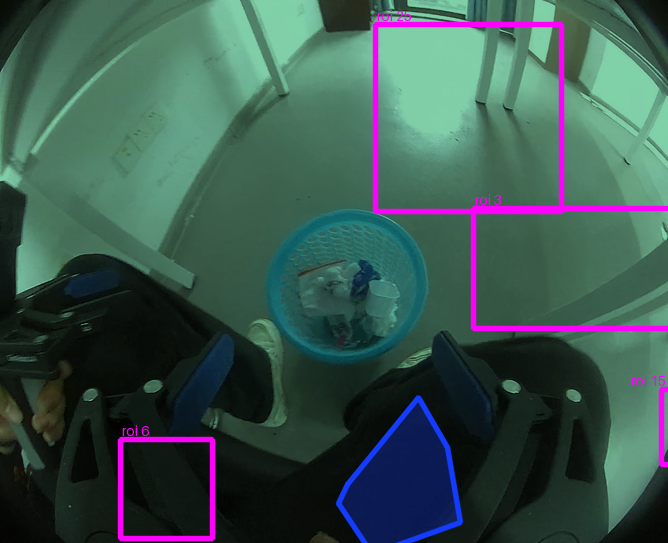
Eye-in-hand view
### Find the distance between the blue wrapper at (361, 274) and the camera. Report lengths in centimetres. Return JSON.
{"estimate_cm": 54.5}

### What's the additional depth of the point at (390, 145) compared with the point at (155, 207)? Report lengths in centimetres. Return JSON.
{"estimate_cm": 14.0}

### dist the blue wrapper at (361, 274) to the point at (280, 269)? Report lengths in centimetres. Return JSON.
{"estimate_cm": 17.6}

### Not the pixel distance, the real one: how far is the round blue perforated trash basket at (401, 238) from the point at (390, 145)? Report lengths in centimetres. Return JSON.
{"estimate_cm": 59.5}

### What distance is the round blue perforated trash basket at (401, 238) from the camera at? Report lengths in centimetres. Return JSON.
{"estimate_cm": 44.1}

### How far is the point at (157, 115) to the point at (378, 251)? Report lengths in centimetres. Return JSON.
{"estimate_cm": 85.1}

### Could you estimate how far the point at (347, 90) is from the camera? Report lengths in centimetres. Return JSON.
{"estimate_cm": 108.9}

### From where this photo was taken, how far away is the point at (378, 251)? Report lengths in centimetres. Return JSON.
{"estimate_cm": 54.0}

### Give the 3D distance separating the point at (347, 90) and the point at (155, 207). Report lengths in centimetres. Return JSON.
{"estimate_cm": 104.2}

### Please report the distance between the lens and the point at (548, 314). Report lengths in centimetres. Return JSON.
{"estimate_cm": 39.6}

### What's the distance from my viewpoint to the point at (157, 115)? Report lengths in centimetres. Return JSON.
{"estimate_cm": 61.1}

